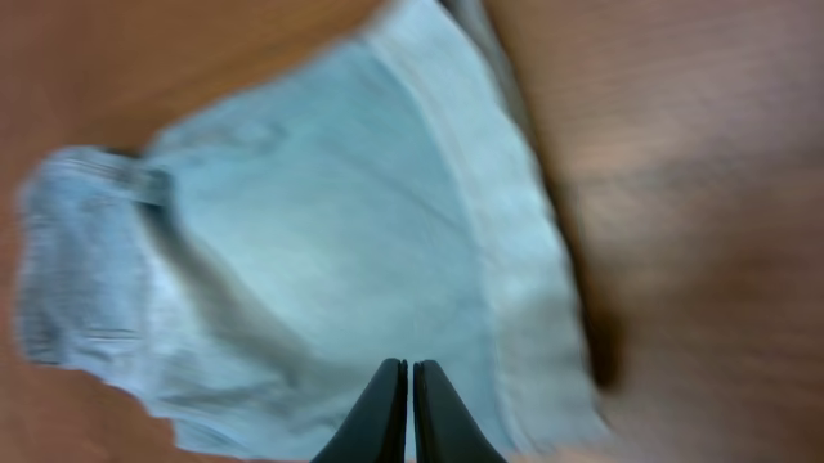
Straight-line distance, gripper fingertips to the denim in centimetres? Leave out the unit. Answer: 15.1
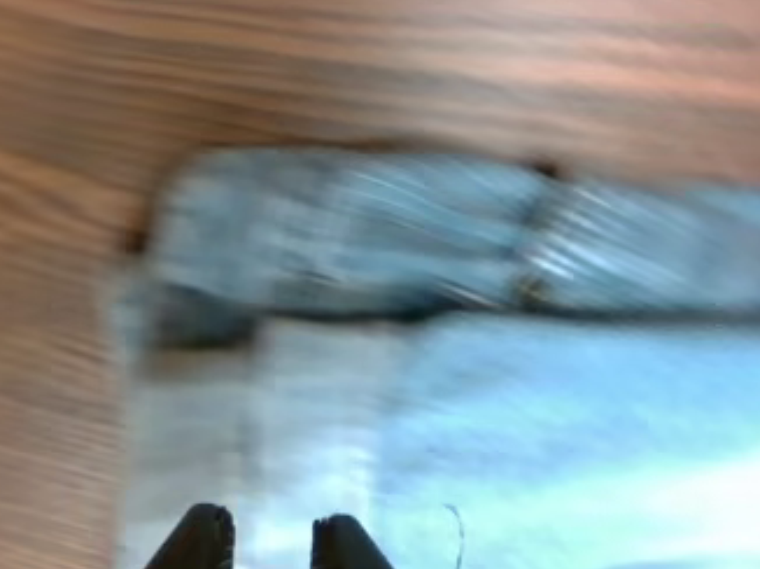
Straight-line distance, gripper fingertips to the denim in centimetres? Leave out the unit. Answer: 16.9
